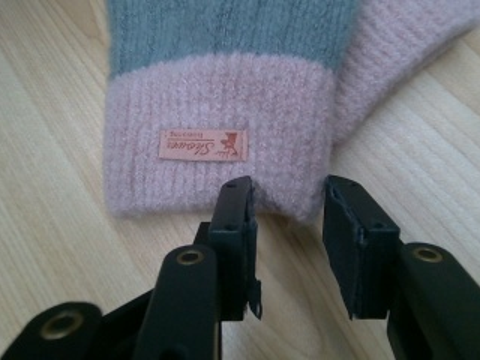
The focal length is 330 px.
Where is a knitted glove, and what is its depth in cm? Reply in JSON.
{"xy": [224, 63], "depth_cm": 11.3}
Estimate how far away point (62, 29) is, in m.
0.14
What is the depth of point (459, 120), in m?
0.12
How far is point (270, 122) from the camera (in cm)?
11.0
